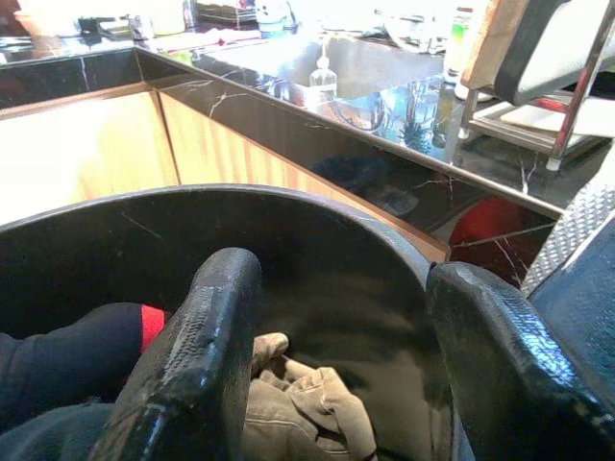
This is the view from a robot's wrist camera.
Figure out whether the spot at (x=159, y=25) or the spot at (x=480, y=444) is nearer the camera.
The spot at (x=480, y=444)
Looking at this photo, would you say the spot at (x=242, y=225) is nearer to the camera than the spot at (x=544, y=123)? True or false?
True
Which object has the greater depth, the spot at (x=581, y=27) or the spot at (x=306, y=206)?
The spot at (x=581, y=27)
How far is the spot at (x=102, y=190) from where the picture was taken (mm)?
1163 mm
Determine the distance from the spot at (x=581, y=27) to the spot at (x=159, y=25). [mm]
1170 mm
